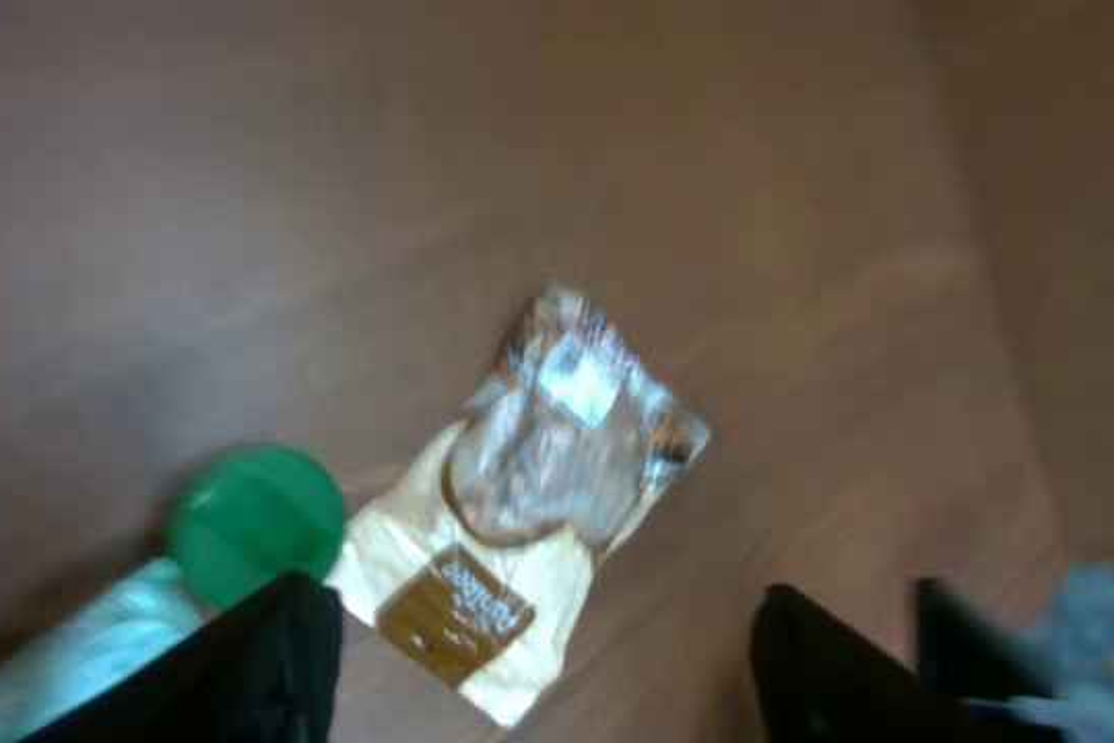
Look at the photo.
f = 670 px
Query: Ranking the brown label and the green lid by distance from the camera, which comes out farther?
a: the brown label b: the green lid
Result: a
